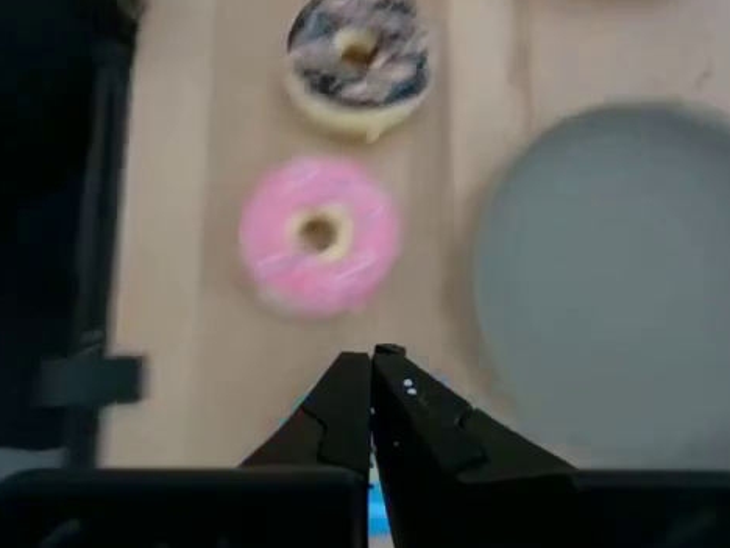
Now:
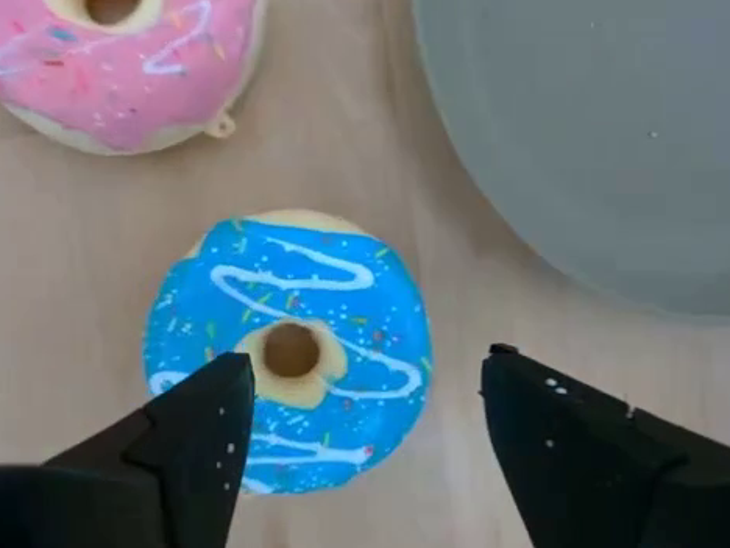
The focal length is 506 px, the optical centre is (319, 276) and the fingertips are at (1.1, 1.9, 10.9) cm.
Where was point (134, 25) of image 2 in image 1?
[334, 257]
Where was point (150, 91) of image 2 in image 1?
[335, 289]
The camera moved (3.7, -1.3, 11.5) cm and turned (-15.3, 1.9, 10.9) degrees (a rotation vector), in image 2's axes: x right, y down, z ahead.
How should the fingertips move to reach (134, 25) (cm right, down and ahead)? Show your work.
Match in image 1: (334, 257)
Lens distortion: small
Corrected for the turn = (334, 257) rotated by (15.3, -1.9, -10.9) degrees = (300, 117)
Shift in x = 300 − 134 = 166 px
Pixels from centre = 300 − 319 = -19 px
Depth = (focal length × move right − pixels from centre × move ahead) ÷ shift = (506 × 3.7 − (-19) × 11.5) ÷ 166 = (1872.2 − (-218.5)) ÷ 166 = 2090.7 ÷ 166 = 12.6 cm
Right of the camera = (x − centre x) × depth ÷ focal length = (134 − 319) × 12.6 ÷ 506 = -4.6 cm
Down from the camera = (y − centre y) × depth ÷ focal length = (25 − 276) × 12.6 ÷ 506 = -6.3 cm
From the fingertips = (right, down, depth) − fingertips = (-4.6, -6.3, 12.6) − (1.1, 1.9, 10.9) = (-5.7, -8.2, 1.7) cm
Between the fingers? no
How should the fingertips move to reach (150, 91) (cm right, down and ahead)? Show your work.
Match in image 1: (335, 289)
Lens distortion: small
Corrected for the turn = (335, 289) rotated by (15.3, -1.9, -10.9) degrees = (308, 151)
Shift in x = 308 − 150 = 158 px
Pixels from centre = 308 − 319 = -11 px
Depth = (focal length × move right − pixels from centre × move ahead) ÷ shift = (506 × 3.7 − (-11) × 11.5) ÷ 158 = (1872.2 − (-126.5)) ÷ 158 = 1998.7 ÷ 158 = 12.7 cm
Right of the camera = (x − centre x) × depth ÷ focal length = (150 − 319) × 12.7 ÷ 506 = -4.2 cm
Down from the camera = (y − centre y) × depth ÷ focal length = (91 − 276) × 12.7 ÷ 506 = -4.6 cm
From the fingertips = (right, down, depth) − fingertips = (-4.2, -4.6, 12.7) − (1.1, 1.9, 10.9) = (-5.3, -6.5, 1.8) cm
Between the fingers? no
